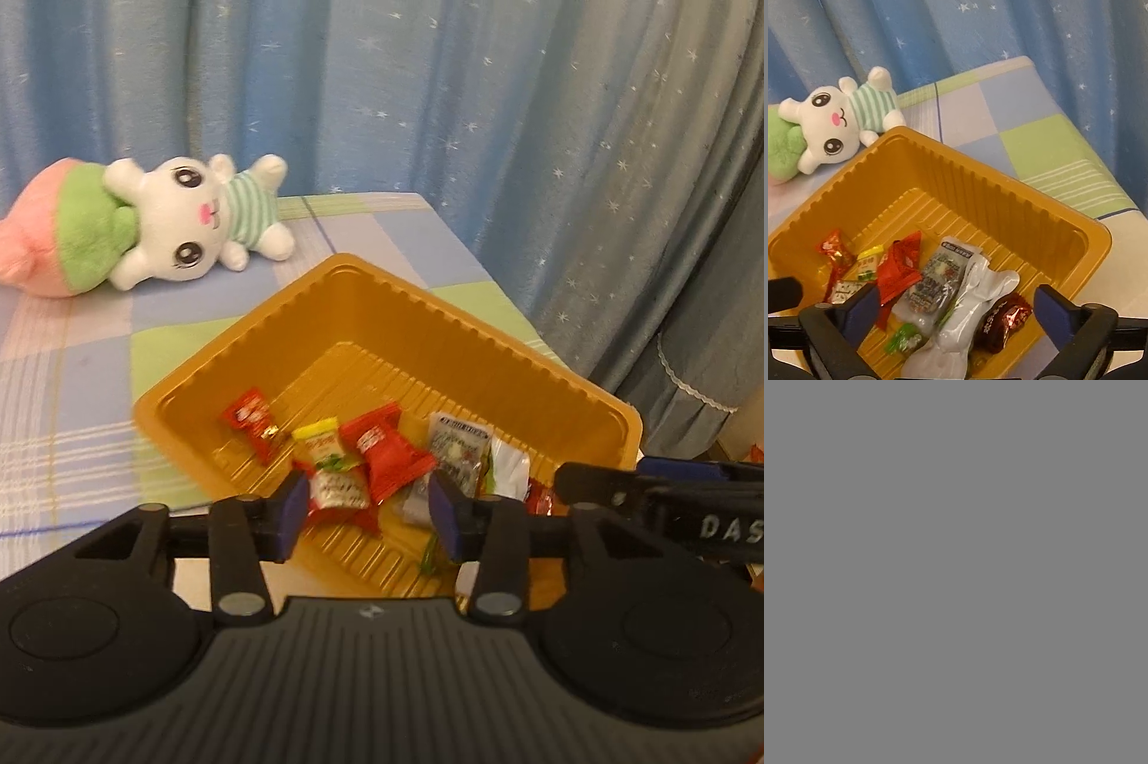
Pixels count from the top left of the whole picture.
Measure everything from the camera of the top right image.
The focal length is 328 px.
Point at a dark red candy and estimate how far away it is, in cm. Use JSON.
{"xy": [1004, 322], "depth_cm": 22.4}
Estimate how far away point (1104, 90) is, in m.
0.724
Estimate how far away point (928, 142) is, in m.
0.318
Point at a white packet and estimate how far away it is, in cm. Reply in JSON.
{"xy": [976, 303], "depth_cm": 23.7}
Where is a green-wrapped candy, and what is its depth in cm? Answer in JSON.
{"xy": [906, 339], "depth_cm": 22.8}
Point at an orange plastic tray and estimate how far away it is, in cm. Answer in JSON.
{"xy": [1002, 190], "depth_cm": 24.9}
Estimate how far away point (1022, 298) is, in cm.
24.7
